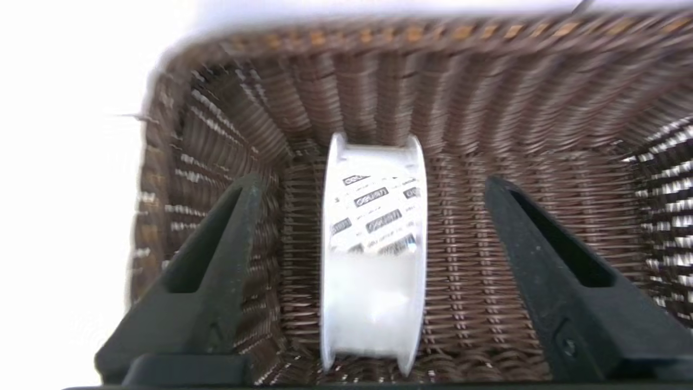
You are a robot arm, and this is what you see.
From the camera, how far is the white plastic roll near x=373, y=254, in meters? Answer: Approximately 0.13 m.
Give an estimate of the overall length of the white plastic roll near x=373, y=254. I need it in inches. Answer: That's around 3 in.
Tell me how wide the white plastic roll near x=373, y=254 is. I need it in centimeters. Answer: About 4 cm across.
